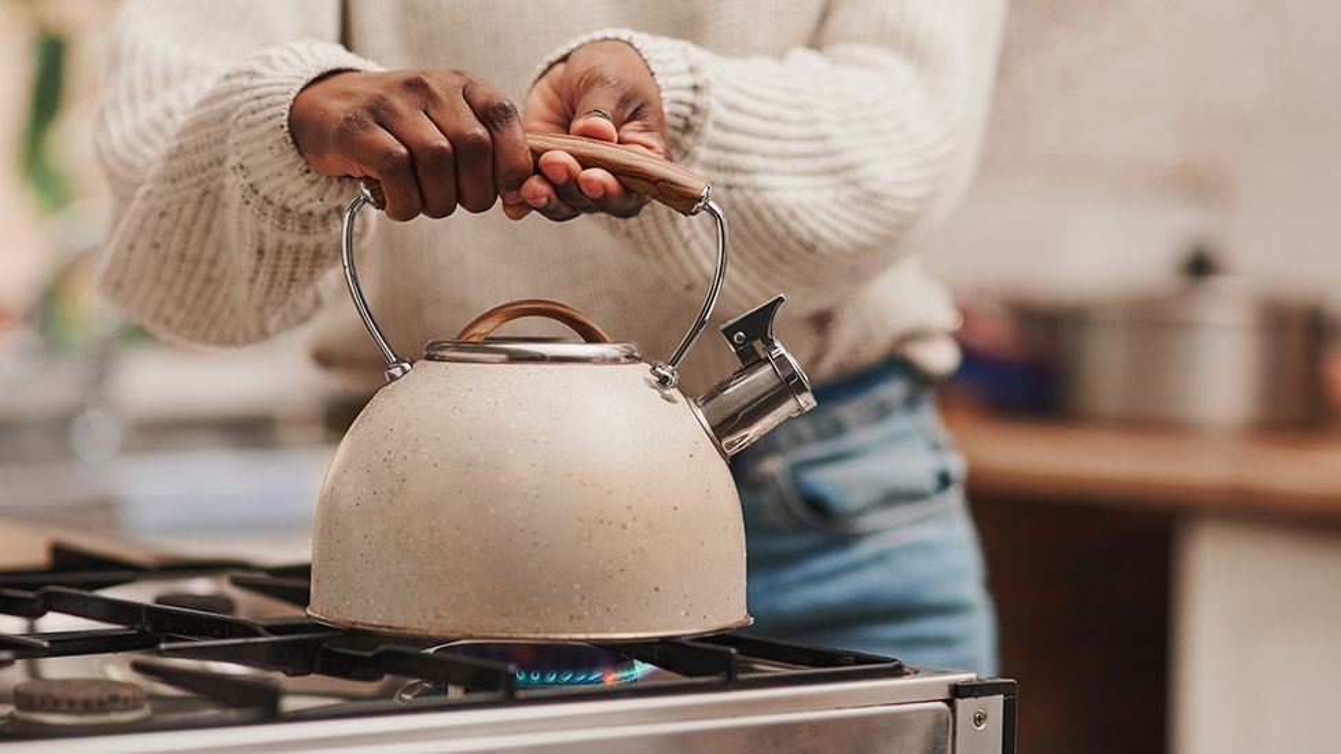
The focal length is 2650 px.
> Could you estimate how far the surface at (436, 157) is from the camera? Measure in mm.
It's 1126 mm away.
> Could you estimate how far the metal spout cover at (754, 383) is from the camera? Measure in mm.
It's 1198 mm away.
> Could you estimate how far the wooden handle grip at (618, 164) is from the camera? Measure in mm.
It's 1141 mm away.
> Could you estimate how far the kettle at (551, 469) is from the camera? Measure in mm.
It's 1104 mm away.
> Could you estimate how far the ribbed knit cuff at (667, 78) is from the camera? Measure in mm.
It's 1277 mm away.
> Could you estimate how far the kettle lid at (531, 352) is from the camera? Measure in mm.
It's 1135 mm away.
